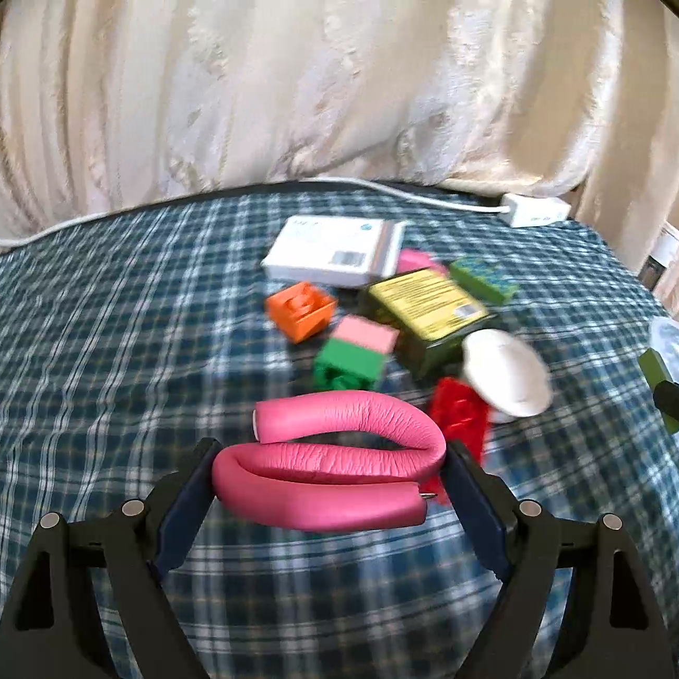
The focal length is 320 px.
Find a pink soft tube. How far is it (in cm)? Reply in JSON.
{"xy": [272, 482], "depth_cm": 9.0}
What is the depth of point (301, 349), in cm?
20.7
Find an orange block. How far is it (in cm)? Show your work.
Pixel: (302, 309)
Edges: (276, 324), (330, 295)
Size in pixels = √((330 - 276)² + (324 - 295)²) = 61 px
Actual size ≈ 4.0 cm
Distance = focal length × actual size / size in pixels = 320 × 4.0 / 61 = 21.0 cm
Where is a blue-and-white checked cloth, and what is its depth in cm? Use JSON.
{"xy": [93, 350], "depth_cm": 19.8}
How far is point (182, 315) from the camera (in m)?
0.227
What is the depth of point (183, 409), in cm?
16.9
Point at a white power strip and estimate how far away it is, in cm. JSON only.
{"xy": [525, 210], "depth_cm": 37.2}
